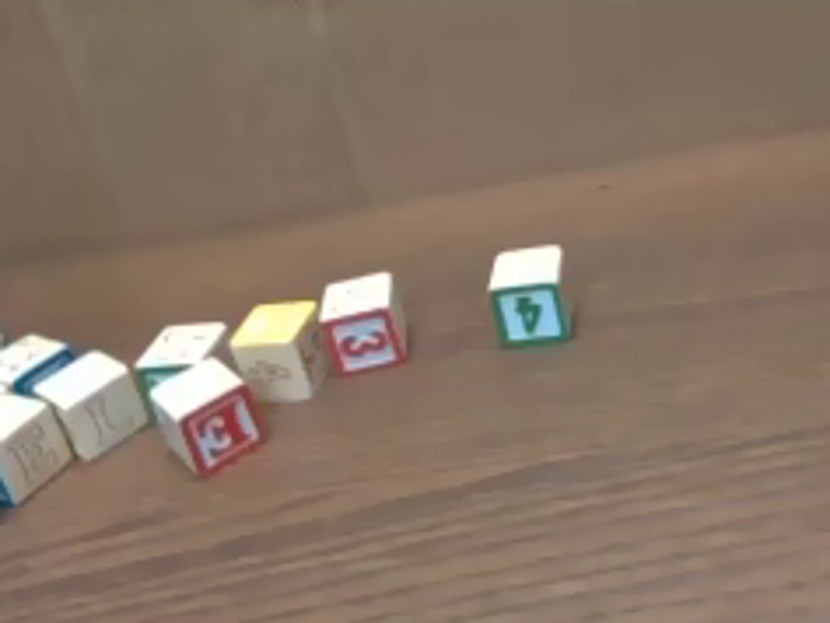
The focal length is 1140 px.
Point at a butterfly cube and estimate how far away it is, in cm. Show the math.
Position in the image: (204, 400)
Endpoints: (182, 371), (234, 459)
Size in pixels = √((234 - 182)² + (459 - 371)²) = 102 px
True size ≈ 4.0 cm
Depth = focal length × true size / size in pixels = 1140 × 4.0 / 102 = 44.7 cm
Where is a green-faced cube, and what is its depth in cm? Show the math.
Position in the image: (530, 309)
Endpoints: (521, 249), (537, 346)
Size in pixels = √((537 - 521)² + (346 - 249)²) = 98 px
True size ≈ 4.1 cm
Depth = focal length × true size / size in pixels = 1140 × 4.1 / 98 = 47.7 cm
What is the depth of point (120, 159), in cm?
64.9
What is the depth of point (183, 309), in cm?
58.1
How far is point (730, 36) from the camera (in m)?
0.61
